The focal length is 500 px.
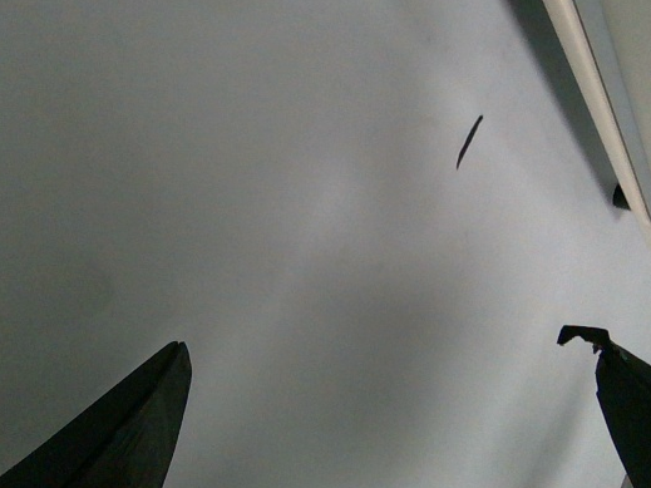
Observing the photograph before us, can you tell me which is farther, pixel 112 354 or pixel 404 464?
pixel 404 464

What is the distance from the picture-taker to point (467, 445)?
0.26m

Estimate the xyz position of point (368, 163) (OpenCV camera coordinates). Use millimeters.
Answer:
(13, -24, 151)

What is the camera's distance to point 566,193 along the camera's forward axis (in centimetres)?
27.5

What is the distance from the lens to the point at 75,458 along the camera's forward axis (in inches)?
2.72

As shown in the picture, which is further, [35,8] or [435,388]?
[435,388]

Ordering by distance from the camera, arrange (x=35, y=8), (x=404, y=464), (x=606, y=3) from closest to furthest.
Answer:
1. (x=35, y=8)
2. (x=606, y=3)
3. (x=404, y=464)

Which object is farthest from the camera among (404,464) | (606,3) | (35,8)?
(404,464)

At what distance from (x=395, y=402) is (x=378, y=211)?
3.16 inches

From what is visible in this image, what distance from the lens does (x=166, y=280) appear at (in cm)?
11.4

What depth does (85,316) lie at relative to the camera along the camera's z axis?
0.339ft

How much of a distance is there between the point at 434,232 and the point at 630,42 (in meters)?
0.09

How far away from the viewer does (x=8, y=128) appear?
8.7 cm

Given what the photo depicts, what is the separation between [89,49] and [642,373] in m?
0.12

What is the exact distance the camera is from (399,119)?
156 mm

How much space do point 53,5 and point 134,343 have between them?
68 millimetres

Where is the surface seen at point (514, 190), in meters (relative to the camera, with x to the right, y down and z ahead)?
(0.086, -0.025, 0.225)

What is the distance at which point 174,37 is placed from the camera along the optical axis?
0.10m

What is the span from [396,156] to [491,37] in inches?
2.54

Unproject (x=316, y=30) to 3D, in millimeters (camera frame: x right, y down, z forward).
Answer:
(-2, -54, 127)

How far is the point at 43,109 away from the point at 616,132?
0.674 ft

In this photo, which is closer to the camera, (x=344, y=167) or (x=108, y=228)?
(x=108, y=228)

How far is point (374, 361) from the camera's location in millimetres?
178
